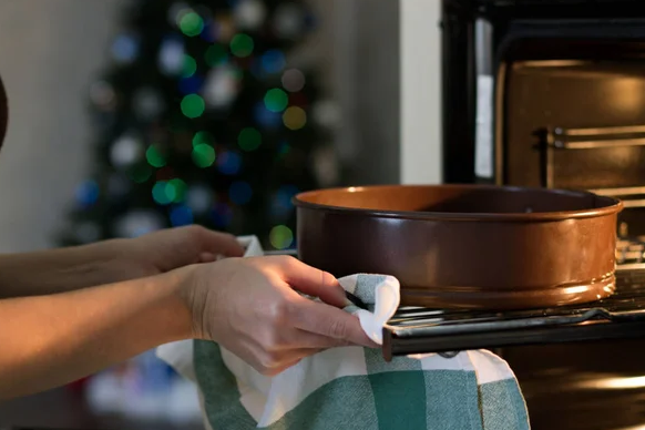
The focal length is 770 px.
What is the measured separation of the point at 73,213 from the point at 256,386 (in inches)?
88.9

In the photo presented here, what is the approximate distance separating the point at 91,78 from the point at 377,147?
1314 millimetres

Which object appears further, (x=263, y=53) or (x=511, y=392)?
(x=263, y=53)

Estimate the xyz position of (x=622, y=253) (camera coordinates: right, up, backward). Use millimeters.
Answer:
(330, -42, -844)

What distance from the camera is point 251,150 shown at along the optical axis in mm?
2747

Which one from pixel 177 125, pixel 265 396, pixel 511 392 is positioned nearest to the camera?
pixel 511 392

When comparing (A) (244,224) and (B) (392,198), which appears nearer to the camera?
(B) (392,198)

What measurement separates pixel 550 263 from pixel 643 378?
0.75 ft

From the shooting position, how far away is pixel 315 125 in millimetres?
2805

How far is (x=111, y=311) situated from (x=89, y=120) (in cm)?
294

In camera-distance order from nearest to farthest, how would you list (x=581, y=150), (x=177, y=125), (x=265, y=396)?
(x=265, y=396) < (x=581, y=150) < (x=177, y=125)

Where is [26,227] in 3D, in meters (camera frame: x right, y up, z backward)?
(-1.33, -0.06, -3.44)

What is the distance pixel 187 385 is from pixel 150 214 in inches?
25.4

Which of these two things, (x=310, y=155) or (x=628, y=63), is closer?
(x=628, y=63)

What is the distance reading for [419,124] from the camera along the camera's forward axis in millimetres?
1584

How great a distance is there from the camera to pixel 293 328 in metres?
0.60

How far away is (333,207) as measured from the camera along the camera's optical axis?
2.15 ft

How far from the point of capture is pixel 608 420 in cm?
70

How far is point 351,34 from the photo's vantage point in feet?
11.6

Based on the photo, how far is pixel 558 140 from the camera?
100 centimetres

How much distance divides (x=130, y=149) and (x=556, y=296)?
7.69 feet

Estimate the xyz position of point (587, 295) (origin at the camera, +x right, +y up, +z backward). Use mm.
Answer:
(217, -66, -626)

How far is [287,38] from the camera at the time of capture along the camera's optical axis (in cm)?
282
